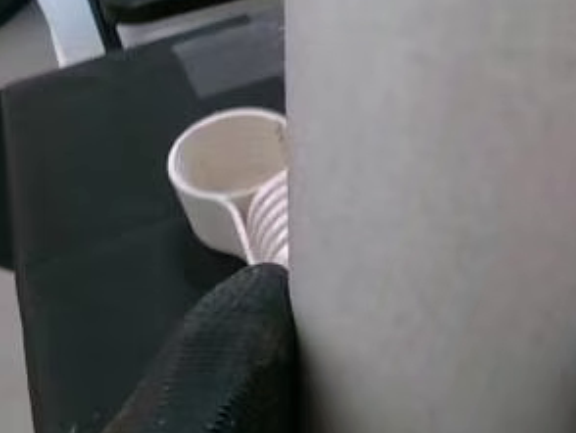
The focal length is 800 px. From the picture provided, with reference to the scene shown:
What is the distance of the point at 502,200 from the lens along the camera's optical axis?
71mm

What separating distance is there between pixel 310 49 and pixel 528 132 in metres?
0.022

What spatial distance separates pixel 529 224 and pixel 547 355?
13 millimetres

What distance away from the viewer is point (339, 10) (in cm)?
7.4

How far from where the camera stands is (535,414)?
0.074m

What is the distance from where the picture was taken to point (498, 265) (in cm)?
7.1

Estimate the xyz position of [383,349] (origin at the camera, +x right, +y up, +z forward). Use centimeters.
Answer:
(0.9, -1.3, 7.5)

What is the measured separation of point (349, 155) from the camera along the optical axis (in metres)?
0.075

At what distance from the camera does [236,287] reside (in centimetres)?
8.7

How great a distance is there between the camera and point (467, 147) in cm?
7.0

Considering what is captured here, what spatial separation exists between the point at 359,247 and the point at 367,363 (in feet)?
0.037

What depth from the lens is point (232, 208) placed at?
1.046 feet

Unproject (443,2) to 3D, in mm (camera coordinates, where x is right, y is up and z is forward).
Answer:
(14, 19, 69)

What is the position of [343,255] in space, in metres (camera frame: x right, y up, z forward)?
(0.005, -0.004, 0.076)

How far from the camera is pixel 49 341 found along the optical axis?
0.330m
